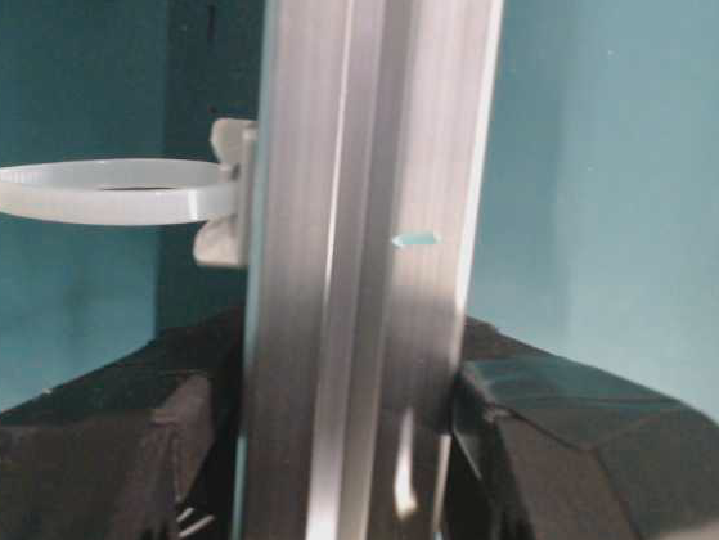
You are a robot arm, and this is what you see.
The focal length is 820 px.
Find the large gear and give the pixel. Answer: I can't spot any large gear.
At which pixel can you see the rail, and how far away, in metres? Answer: (363, 235), 0.109 m
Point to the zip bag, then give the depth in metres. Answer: There isn't a zip bag in this view.
